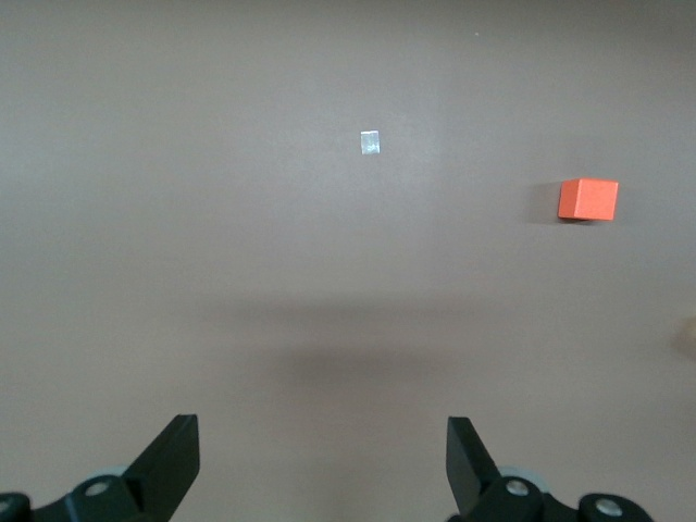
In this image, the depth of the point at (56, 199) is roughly 58.5cm.
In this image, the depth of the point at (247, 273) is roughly 59.2cm.
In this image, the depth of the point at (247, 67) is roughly 55.7cm.
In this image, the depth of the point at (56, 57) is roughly 56.1cm.
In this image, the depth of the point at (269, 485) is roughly 63.2cm.
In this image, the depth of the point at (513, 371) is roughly 60.1cm.
